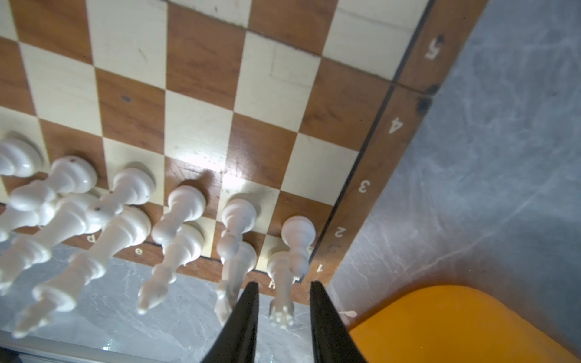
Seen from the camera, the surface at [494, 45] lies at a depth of 0.077 metres.
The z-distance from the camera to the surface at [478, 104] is 0.086 metres.
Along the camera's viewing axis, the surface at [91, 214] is 0.071 metres out.
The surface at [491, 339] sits 0.096 metres from the camera.
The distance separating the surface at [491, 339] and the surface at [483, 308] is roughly 0.018 metres.
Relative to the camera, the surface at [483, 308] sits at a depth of 0.110 metres.
